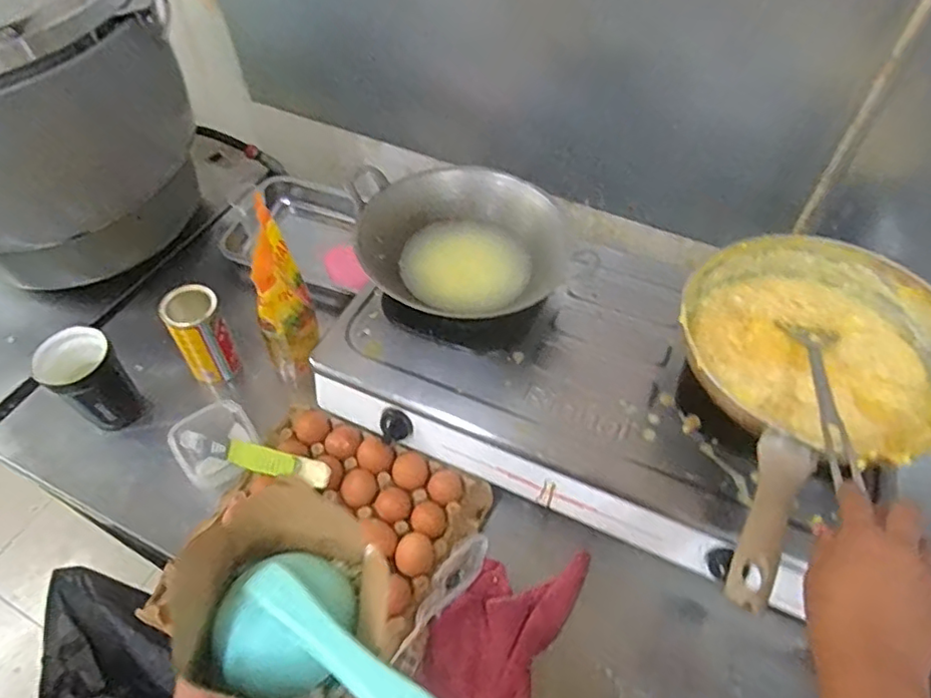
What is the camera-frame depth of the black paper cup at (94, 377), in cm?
80.4
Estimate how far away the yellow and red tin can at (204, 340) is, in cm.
84.7
